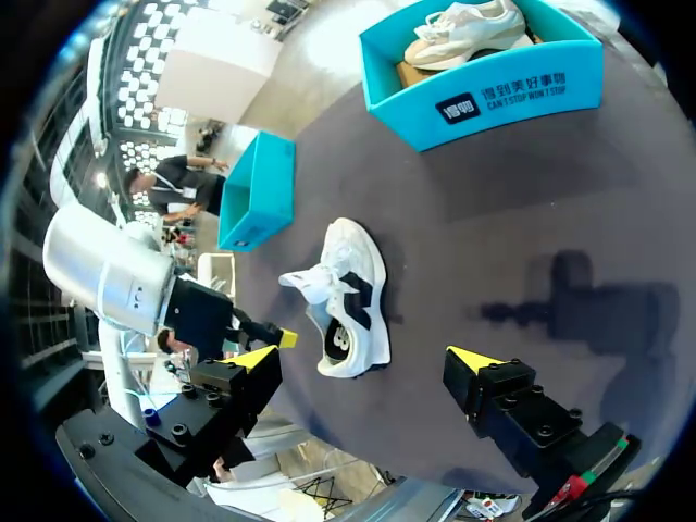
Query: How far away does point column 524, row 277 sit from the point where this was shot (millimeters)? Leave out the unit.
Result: 252
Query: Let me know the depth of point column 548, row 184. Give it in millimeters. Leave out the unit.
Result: 224
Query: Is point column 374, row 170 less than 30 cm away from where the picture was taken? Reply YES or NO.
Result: NO
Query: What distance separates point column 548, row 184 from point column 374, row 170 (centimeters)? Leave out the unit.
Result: 32.6
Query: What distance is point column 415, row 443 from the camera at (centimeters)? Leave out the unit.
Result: 33.5
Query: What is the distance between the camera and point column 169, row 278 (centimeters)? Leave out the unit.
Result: 17.7
